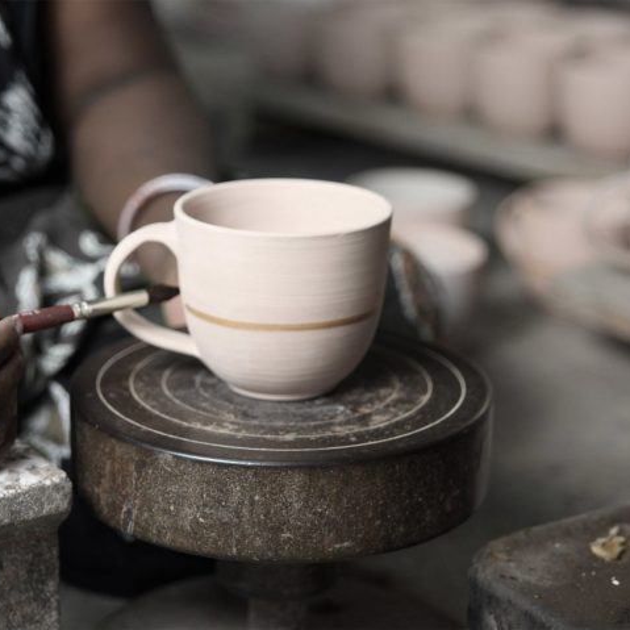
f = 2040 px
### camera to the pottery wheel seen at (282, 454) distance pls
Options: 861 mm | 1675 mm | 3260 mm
861 mm

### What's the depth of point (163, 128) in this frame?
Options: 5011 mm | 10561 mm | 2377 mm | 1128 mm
1128 mm

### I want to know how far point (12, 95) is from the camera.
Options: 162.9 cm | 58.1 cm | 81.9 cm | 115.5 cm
115.5 cm

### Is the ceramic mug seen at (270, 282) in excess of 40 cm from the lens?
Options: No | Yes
Yes

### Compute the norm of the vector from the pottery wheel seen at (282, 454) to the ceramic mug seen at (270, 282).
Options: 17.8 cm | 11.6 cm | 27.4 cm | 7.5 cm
7.5 cm

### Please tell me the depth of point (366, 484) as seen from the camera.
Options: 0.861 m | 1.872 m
0.861 m

